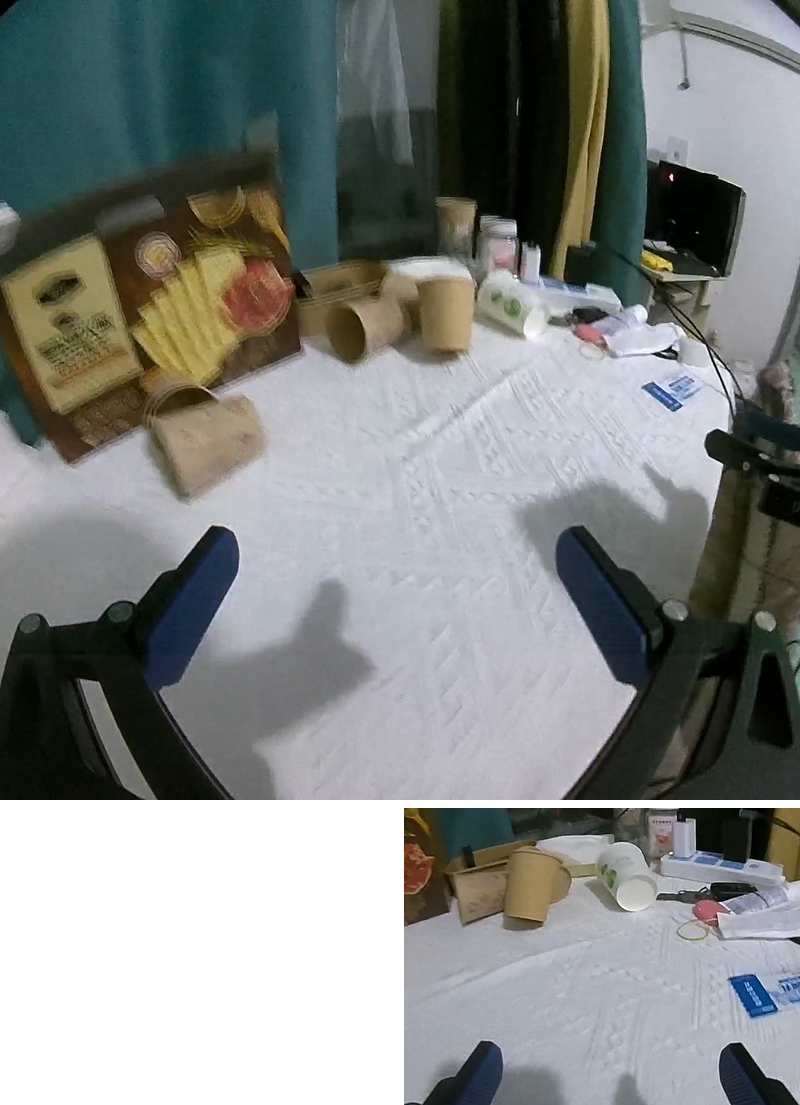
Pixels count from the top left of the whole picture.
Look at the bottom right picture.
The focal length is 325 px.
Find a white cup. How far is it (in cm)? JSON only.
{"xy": [625, 875], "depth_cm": 38.7}
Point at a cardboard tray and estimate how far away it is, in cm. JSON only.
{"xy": [477, 883], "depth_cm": 40.8}
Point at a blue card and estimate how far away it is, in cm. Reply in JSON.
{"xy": [784, 989], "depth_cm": 26.8}
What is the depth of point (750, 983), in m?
0.279
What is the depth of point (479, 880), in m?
0.411
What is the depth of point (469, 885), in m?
0.401
